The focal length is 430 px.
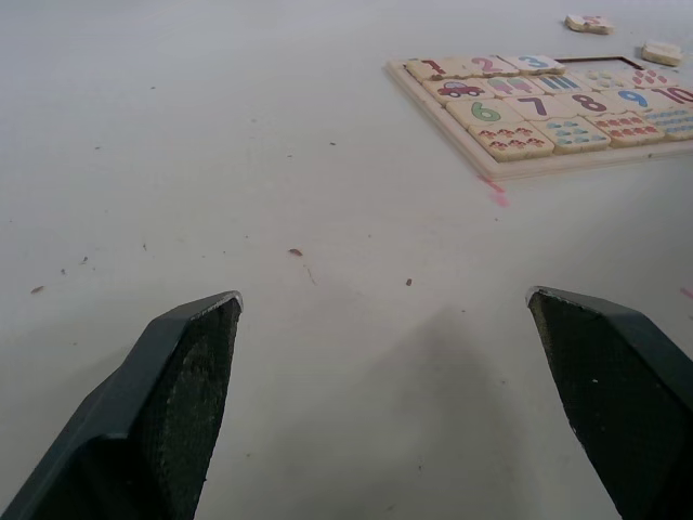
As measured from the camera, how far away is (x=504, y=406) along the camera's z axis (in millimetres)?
114

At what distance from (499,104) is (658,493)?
0.22m

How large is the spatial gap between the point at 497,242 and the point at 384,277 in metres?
0.05

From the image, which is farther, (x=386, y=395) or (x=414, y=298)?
(x=414, y=298)

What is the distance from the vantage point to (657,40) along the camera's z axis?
1.195ft

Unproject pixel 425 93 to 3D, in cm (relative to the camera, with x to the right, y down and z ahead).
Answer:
(4.5, -9.5, 24.6)

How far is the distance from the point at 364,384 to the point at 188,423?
2.18 inches

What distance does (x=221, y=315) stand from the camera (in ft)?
0.28

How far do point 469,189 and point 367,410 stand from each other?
4.47 inches

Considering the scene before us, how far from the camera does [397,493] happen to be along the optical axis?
97 mm

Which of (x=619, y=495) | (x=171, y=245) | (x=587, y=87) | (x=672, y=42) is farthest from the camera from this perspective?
(x=672, y=42)

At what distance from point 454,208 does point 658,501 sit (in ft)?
0.41

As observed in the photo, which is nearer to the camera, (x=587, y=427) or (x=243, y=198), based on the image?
(x=587, y=427)

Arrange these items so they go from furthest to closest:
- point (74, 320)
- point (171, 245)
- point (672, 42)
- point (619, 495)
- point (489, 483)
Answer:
1. point (672, 42)
2. point (171, 245)
3. point (74, 320)
4. point (489, 483)
5. point (619, 495)

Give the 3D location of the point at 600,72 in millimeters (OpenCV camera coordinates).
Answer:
(174, -127, 290)

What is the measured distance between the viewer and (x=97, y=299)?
0.13 m

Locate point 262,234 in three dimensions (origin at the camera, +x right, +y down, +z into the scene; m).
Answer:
(-0.030, -0.008, 0.153)

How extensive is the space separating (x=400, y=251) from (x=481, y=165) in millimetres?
76

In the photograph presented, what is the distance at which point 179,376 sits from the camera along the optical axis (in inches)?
2.59

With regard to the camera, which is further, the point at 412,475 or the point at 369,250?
the point at 369,250

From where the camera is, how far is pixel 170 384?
6.3 centimetres

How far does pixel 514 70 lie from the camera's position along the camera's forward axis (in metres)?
0.27

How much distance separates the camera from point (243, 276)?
138mm
